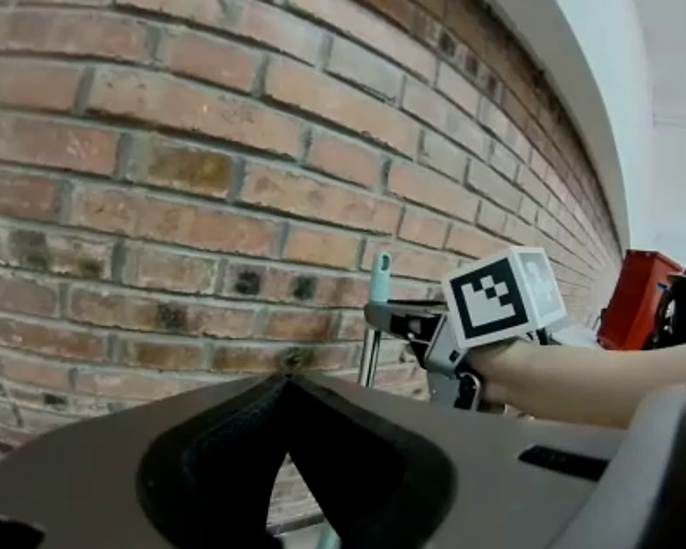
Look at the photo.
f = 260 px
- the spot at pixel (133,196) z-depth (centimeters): 20.0
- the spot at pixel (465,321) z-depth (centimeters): 21.2
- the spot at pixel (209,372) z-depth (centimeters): 32.3
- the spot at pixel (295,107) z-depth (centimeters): 25.4
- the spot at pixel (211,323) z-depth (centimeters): 29.7
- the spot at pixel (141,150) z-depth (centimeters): 18.9
